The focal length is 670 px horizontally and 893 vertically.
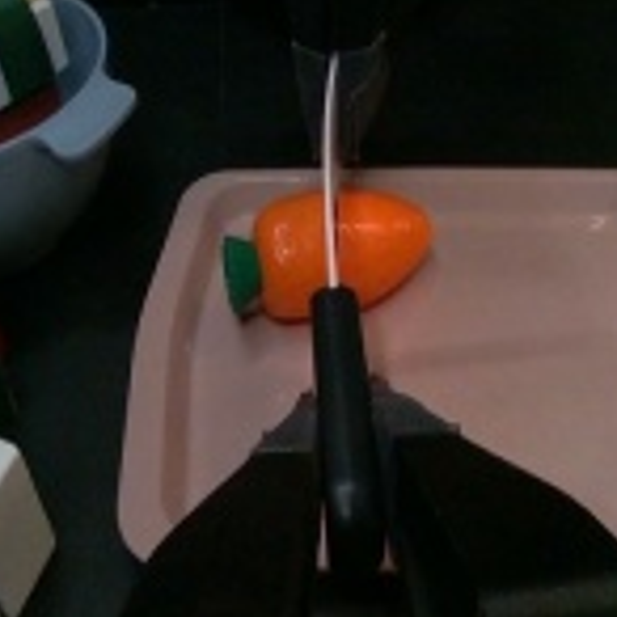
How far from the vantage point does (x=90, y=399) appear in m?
0.268

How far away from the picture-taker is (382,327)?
27.6cm

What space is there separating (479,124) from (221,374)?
0.666 feet

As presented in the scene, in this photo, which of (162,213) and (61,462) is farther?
(162,213)

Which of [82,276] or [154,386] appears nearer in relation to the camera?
[154,386]

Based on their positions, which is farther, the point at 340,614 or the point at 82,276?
the point at 82,276

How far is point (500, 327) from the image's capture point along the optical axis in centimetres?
27.5

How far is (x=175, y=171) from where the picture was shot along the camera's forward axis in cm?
36.6

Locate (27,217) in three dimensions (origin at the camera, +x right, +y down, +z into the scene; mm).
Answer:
(-118, -28, 282)

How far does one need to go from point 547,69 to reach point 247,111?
0.191 m

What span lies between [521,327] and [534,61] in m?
0.204

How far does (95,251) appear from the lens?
1.066 ft

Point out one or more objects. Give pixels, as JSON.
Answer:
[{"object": "carrot", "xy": [340, 247]}]

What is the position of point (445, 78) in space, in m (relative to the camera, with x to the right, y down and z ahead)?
(0.086, -0.108, 0.414)

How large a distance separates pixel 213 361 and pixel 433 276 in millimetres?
101

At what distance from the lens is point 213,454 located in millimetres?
242

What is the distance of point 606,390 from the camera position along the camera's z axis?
0.829ft

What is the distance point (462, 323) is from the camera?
277mm
